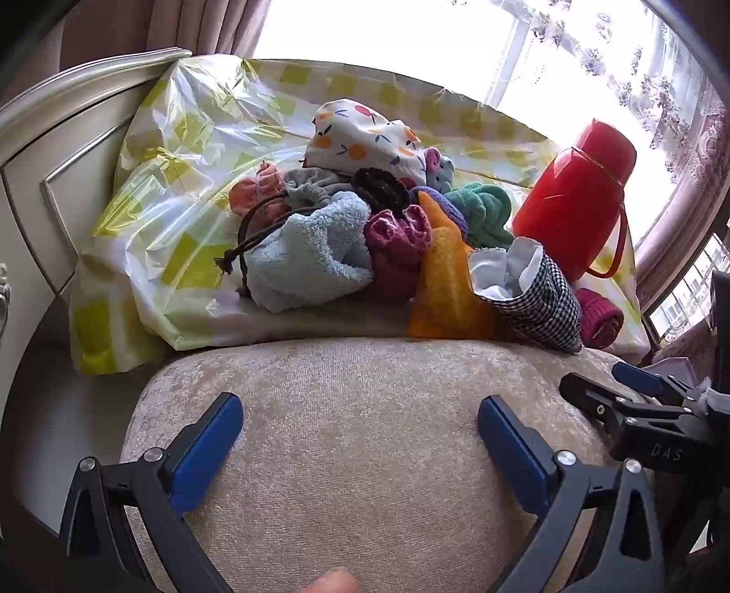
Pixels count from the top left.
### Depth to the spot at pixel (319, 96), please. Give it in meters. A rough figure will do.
0.46 meters.

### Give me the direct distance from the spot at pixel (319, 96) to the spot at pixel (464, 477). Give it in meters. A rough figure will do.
0.66 meters.

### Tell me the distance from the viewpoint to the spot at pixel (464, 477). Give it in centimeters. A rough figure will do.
9 centimeters.

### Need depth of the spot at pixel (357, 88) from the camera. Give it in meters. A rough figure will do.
0.47 meters.

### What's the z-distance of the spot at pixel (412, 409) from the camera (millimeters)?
113 millimeters.

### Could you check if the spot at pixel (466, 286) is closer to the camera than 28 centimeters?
Yes.

